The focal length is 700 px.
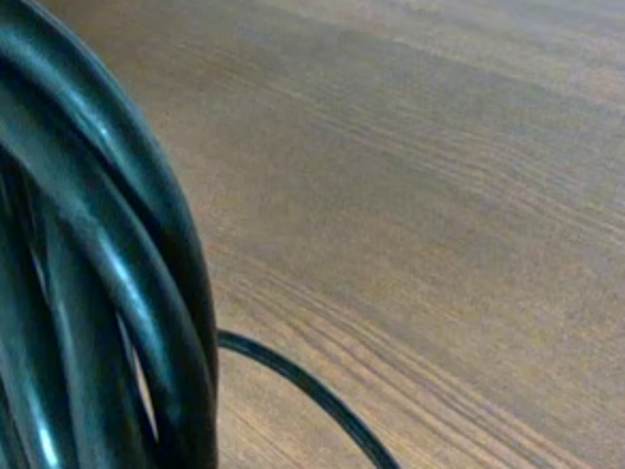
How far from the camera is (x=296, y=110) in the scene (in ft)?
2.023

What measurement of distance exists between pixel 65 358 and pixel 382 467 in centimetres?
37.5

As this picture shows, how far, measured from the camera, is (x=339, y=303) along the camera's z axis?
0.505m

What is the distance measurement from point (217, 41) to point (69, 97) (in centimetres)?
64.3

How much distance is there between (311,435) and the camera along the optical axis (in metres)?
0.453

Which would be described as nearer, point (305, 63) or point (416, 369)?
point (416, 369)

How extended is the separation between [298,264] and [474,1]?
28.9 cm

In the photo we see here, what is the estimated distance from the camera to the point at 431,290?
49.9cm

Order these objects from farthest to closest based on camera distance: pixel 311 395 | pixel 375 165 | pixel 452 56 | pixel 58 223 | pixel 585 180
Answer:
pixel 452 56 → pixel 375 165 → pixel 585 180 → pixel 311 395 → pixel 58 223

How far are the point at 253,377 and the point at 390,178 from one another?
0.188 metres

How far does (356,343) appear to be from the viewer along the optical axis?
485 mm

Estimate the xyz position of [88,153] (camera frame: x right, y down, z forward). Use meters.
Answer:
(-0.024, -0.009, 0.074)

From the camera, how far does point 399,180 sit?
55.5 centimetres

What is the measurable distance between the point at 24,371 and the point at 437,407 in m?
0.404

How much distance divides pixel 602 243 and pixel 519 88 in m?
0.148

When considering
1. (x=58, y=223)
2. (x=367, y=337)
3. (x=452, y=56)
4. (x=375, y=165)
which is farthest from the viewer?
(x=452, y=56)

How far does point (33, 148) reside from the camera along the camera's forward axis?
0.072m

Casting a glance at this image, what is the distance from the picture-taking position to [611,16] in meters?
0.608

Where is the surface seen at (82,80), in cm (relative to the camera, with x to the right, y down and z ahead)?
(-2.5, -1.7, 7.3)

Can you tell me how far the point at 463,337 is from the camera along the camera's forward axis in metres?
0.476

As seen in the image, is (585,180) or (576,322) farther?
(585,180)

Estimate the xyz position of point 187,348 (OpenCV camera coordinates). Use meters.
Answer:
(-0.014, 0.013, 0.077)
